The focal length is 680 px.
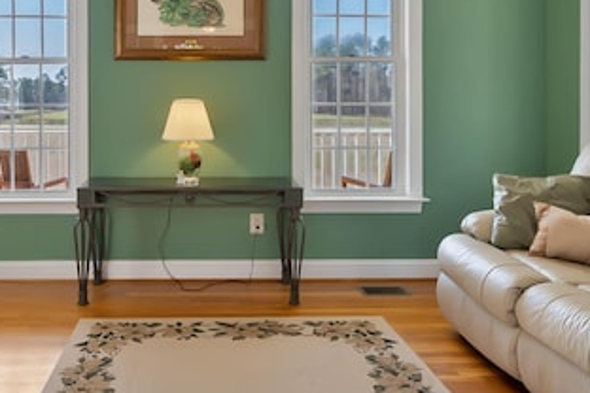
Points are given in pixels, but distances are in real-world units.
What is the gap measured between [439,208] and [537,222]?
4.33 ft

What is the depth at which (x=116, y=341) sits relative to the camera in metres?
3.41

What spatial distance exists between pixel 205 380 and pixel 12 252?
84.0 inches

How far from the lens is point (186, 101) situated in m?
4.16

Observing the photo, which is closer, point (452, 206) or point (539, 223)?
point (539, 223)

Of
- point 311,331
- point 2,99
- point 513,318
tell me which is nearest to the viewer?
point 513,318

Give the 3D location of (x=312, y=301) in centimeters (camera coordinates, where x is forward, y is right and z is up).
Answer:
(425, 9, -62)

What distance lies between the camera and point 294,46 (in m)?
4.50

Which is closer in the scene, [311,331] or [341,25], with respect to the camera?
[311,331]

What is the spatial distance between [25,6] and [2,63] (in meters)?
0.42

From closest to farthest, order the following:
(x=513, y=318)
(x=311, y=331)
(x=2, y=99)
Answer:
(x=513, y=318) → (x=311, y=331) → (x=2, y=99)

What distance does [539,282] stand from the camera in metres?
3.02

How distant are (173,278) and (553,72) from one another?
113 inches

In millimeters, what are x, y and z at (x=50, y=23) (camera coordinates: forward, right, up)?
(4364, -1657, 1167)

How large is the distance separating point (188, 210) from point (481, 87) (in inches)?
84.2

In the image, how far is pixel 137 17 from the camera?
4326 mm

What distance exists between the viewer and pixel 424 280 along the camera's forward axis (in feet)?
15.8

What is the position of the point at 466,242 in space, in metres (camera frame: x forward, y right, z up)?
(3.63, 0.84, -0.22)

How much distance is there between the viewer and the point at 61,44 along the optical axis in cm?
438

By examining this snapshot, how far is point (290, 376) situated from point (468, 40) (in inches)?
107

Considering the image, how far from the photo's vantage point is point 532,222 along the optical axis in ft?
11.5

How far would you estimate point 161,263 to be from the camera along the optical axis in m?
4.56

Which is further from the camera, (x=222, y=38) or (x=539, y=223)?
(x=222, y=38)
